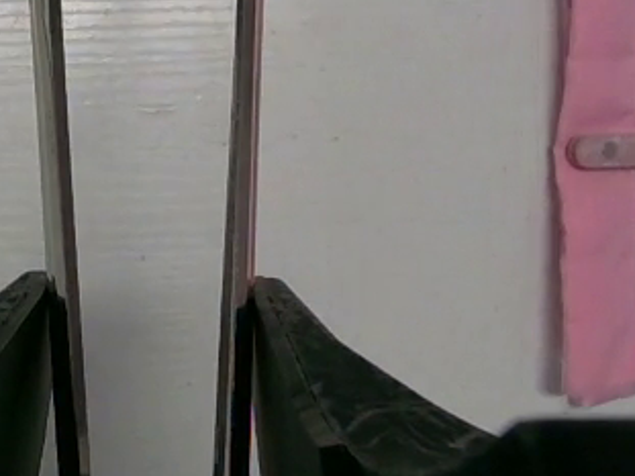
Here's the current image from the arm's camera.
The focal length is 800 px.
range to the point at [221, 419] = 268mm
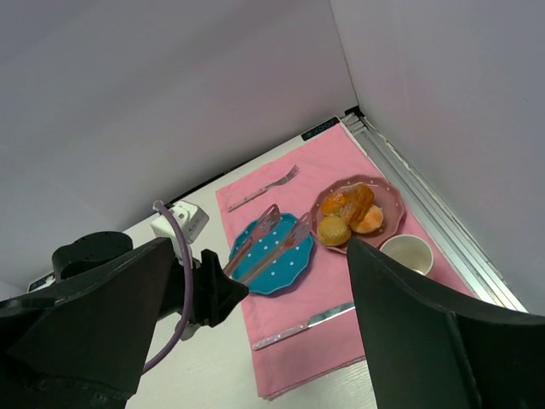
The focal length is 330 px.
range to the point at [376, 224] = 641mm
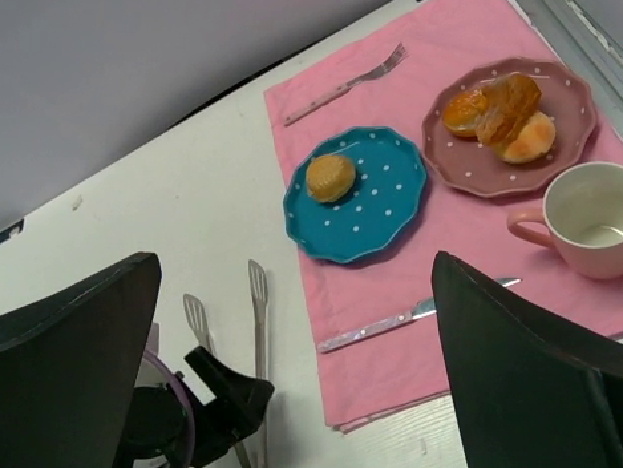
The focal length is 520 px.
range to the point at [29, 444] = 85mm
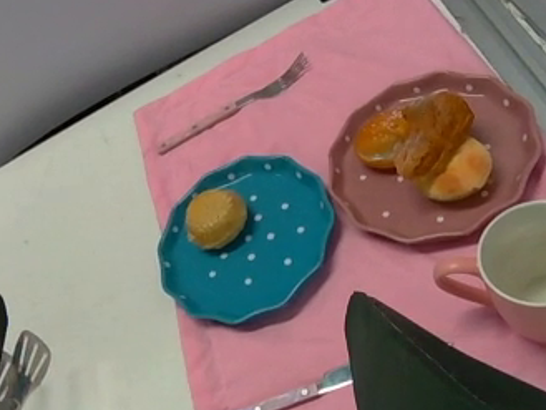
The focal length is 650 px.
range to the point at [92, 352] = 695mm
